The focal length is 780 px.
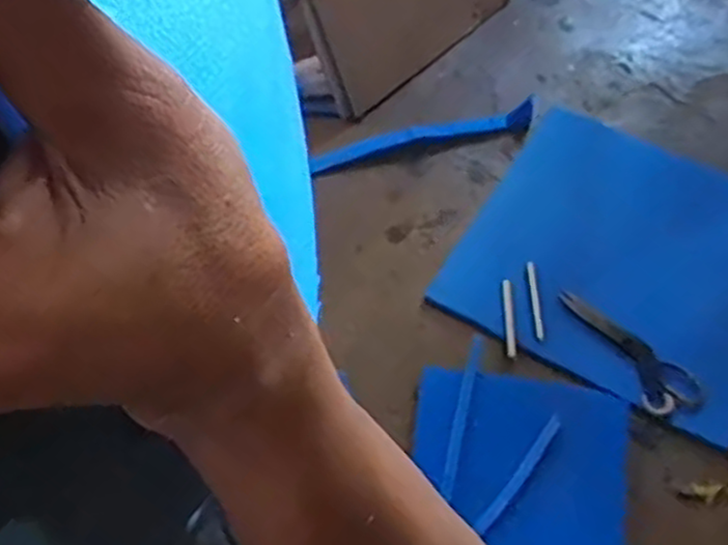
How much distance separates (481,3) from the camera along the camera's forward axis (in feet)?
4.495

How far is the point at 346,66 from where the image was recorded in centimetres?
126.7

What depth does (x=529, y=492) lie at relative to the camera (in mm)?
939

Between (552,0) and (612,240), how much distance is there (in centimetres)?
56.7

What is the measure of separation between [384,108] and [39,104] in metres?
1.224

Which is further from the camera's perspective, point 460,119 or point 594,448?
point 460,119

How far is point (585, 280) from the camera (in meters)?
1.102

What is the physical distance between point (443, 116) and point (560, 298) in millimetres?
432

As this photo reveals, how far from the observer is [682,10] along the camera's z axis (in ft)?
4.748

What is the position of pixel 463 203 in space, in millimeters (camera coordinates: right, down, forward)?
(152, -106, 1201)

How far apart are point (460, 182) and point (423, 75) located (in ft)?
0.827

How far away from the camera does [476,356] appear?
1.039m

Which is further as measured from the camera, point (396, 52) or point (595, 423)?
point (396, 52)

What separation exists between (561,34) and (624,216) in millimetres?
426

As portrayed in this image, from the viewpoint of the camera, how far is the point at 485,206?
3.866ft

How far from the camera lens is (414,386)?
3.400 feet

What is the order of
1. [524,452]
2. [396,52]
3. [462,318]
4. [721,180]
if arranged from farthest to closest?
[396,52] > [721,180] > [462,318] > [524,452]

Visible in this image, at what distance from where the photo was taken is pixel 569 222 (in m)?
1.161

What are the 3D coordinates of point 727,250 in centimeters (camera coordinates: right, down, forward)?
(53.2, -3.3, 114.4)

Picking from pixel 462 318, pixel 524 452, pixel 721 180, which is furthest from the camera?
pixel 721 180

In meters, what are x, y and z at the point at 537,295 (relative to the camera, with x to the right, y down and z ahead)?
(0.241, 0.032, 1.085)

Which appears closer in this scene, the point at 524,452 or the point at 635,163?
the point at 524,452

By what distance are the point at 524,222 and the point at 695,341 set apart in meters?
0.288
